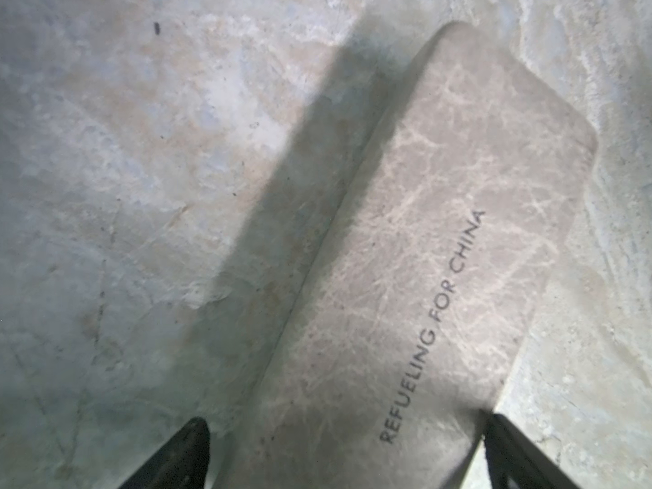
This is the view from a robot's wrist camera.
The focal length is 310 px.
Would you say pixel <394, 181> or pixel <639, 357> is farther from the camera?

pixel <639, 357>

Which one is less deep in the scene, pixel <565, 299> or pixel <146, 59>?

pixel <146, 59>

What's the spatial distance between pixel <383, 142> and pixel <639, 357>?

approx. 16.5 centimetres

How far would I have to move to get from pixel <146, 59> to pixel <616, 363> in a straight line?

approx. 22.6 centimetres

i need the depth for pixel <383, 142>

approx. 8.5 centimetres

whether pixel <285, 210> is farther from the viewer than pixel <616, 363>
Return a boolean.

false

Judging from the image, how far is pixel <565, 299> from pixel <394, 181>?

approx. 11.0 centimetres

